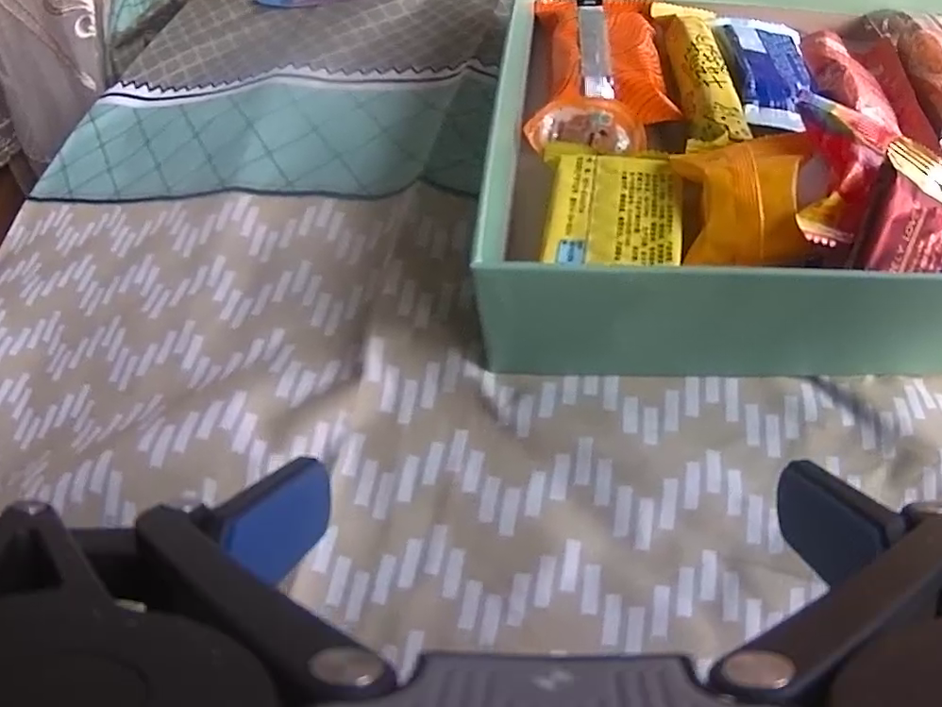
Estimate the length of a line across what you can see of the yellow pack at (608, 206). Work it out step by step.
Physical size ~ 4.9 cm
Opposite edges: (550, 204), (680, 210)
Apparent size = sqrt((680 - 550)**2 + (210 - 204)**2) = 130 px
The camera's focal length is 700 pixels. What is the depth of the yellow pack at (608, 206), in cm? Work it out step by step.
Depth = focal length * physical size / apparent size = 700 * 4.9 / 130 = 26.4 cm
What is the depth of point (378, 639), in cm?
19.1
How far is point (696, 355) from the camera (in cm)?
22.9
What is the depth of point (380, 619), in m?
0.195
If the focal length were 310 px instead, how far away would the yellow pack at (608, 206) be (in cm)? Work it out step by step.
Depth = focal length * physical size / apparent size = 310 * 4.9 / 130 = 11.7 cm
